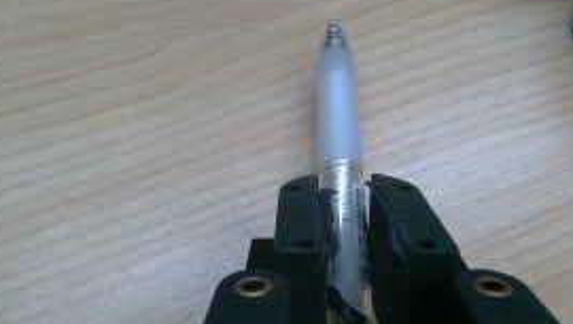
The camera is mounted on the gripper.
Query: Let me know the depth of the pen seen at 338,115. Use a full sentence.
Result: The distance between the lens and the pen seen at 338,115 is 4.4 inches.
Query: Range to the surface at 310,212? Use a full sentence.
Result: The estimated depth of the surface at 310,212 from the camera is 3.4 inches.
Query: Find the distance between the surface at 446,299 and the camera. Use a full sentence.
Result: From where the picture was taken, the surface at 446,299 is about 2.8 inches away.
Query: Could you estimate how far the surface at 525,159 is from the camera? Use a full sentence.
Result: Measured from the camera, the surface at 525,159 is 5.2 inches away.
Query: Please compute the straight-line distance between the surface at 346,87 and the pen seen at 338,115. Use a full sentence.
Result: The real-world distance between the surface at 346,87 and the pen seen at 338,115 is approximately 0.4 inches.
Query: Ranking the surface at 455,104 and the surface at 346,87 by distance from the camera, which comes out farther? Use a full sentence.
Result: Of the surface at 455,104 and the surface at 346,87, the more distant from the viewpoint is the surface at 455,104.
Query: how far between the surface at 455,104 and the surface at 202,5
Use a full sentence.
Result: The estimated distance from the surface at 202,5 to the surface at 455,104 is 3.8 inches.
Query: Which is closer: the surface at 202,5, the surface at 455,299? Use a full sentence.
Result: Between the surface at 455,299 and the surface at 202,5, the nearer to the camera turns out to be the surface at 455,299.
